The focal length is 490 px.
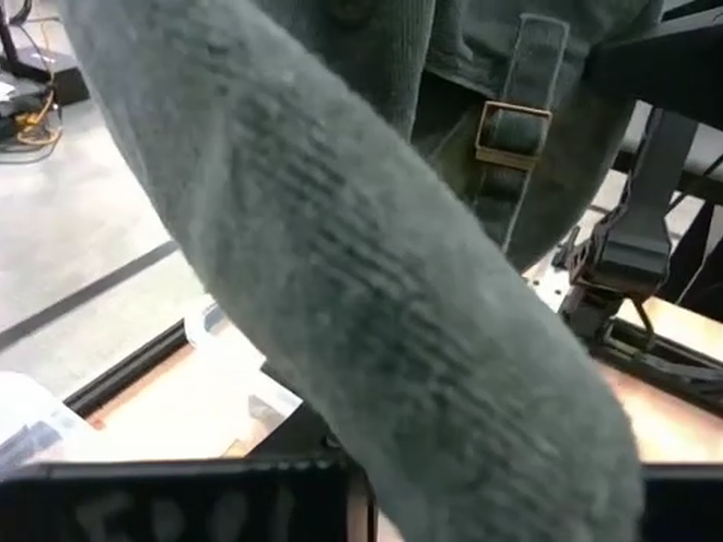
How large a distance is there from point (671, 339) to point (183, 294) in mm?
1772

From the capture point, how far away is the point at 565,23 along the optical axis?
154 mm

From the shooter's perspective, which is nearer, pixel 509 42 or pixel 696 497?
pixel 696 497

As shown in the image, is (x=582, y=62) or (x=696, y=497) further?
(x=582, y=62)

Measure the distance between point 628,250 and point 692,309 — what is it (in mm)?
467

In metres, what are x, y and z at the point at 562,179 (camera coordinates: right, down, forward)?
(0.075, -0.034, 0.182)

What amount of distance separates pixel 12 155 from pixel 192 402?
3.034 metres

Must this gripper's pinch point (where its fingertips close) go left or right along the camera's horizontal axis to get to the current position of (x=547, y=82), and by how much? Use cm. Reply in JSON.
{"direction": "right", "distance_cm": 5.1}

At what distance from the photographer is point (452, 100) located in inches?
6.43

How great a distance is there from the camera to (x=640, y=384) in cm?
57.8

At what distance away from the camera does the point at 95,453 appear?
287 mm

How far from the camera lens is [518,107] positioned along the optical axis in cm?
15.7

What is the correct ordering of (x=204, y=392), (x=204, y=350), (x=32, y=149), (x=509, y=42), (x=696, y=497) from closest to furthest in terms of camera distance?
1. (x=696, y=497)
2. (x=509, y=42)
3. (x=204, y=350)
4. (x=204, y=392)
5. (x=32, y=149)

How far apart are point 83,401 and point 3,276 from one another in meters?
1.942

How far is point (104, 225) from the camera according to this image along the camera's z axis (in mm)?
2332

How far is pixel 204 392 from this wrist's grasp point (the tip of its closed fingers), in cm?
44.7

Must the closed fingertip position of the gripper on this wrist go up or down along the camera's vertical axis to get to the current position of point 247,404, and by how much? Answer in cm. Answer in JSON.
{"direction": "down", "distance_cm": 11.4}

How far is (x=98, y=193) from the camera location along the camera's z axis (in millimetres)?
2544

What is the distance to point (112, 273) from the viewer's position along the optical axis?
6.758 feet

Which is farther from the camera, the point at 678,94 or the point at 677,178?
the point at 677,178

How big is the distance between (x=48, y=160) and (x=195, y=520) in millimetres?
3327

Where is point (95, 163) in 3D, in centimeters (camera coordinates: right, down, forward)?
(-153.4, -62.1, 278.5)

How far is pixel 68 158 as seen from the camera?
280.3 cm

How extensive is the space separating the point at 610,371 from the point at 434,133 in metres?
0.536

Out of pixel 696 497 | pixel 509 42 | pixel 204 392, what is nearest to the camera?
pixel 696 497

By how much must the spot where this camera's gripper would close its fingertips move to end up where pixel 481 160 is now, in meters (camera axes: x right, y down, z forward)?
(0.032, -0.058, 0.058)

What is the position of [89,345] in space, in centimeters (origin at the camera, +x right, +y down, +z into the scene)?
(-97.9, 26.8, 173.2)
